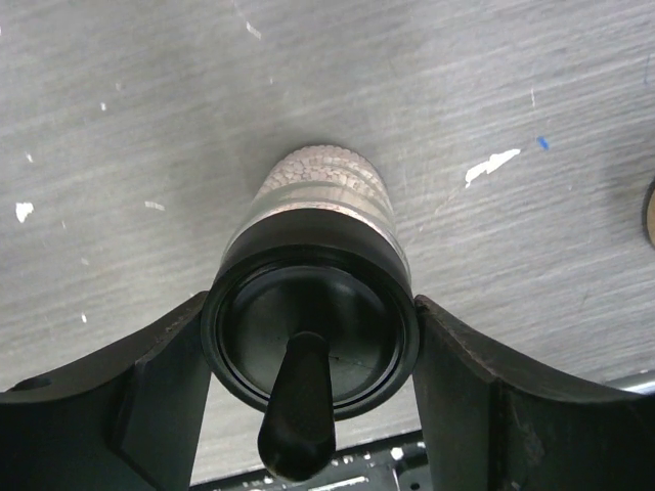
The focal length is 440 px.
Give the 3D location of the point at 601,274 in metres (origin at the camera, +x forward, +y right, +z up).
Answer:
(0.247, 0.152, -0.016)

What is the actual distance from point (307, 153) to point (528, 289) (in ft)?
0.476

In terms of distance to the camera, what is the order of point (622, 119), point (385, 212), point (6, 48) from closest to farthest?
point (385, 212) < point (6, 48) < point (622, 119)

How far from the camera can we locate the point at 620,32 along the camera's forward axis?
8.15 inches

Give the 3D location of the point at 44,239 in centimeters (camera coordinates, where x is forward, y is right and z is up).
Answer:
(22.0, -14.4, 0.3)

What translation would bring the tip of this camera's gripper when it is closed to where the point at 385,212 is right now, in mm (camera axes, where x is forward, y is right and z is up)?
(23, 28, 33)

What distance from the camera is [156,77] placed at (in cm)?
20.0

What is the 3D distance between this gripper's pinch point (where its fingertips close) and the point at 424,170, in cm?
10.7

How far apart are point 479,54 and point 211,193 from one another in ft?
0.469

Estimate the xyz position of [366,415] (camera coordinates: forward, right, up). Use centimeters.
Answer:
(26.8, 2.4, -10.4)

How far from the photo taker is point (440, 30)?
0.202m

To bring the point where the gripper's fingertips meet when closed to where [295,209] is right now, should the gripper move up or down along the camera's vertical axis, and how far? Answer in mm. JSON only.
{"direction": "up", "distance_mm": 31}

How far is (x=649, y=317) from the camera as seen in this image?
25.8 cm

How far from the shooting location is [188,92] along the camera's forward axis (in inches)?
8.00

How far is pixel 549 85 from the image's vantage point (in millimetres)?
213

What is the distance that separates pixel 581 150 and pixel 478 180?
5.4 cm

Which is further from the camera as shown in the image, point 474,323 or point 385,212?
point 474,323

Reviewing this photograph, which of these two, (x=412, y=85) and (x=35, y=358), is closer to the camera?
(x=412, y=85)

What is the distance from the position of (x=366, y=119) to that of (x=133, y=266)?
14.0 centimetres

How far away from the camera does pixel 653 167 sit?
0.750 ft

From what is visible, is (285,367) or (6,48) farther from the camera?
(6,48)

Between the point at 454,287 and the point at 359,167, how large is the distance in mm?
92

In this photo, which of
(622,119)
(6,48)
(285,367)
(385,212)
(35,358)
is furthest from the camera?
(35,358)

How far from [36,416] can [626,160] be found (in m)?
0.264

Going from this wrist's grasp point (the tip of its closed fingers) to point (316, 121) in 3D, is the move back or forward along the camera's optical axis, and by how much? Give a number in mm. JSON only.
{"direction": "forward", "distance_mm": 62}

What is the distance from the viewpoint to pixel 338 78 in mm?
206

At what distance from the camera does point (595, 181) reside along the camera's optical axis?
229mm
